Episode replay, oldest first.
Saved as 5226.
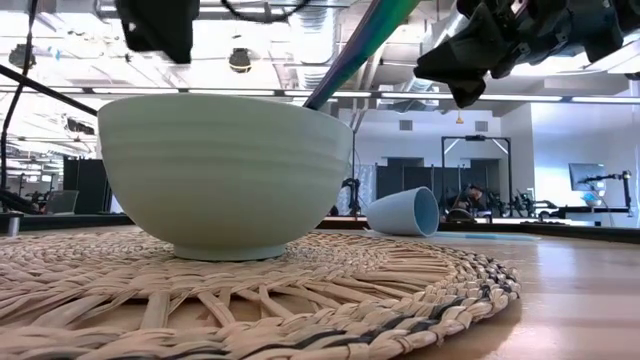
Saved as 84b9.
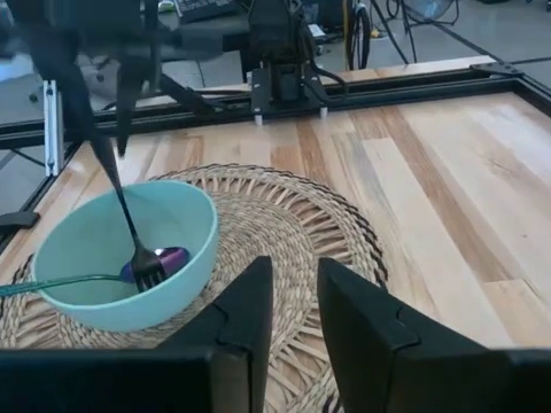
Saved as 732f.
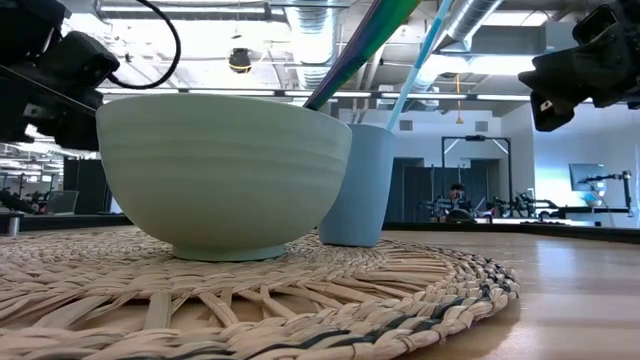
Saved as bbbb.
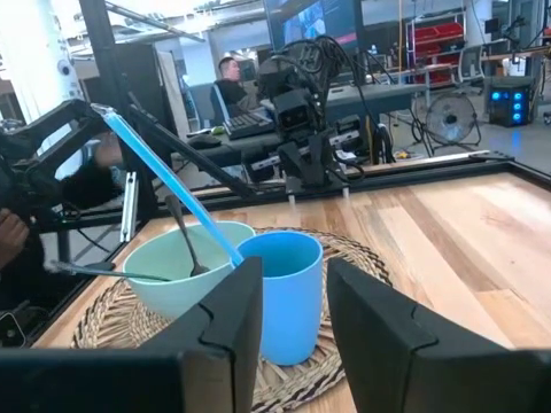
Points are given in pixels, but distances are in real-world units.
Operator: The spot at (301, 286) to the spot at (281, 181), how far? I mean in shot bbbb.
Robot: 59.9 cm.
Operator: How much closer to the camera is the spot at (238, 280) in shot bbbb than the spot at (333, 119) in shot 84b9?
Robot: 50.8 cm.
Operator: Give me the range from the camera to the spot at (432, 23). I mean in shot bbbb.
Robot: 460.2 cm.
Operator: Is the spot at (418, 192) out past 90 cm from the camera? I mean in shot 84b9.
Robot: No.
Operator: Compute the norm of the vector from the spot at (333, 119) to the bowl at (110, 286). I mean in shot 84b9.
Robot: 42.2 cm.
